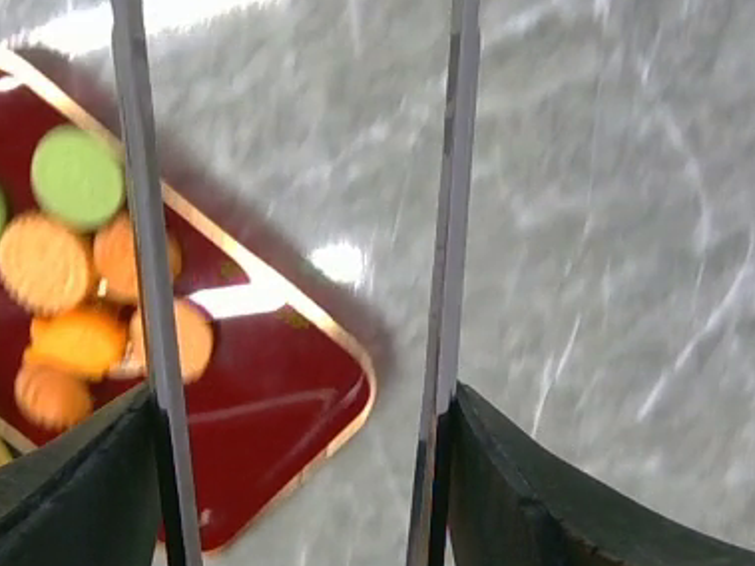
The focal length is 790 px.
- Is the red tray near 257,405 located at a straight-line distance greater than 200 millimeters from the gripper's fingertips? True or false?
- True.
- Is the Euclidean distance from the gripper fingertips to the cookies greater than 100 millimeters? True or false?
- True.
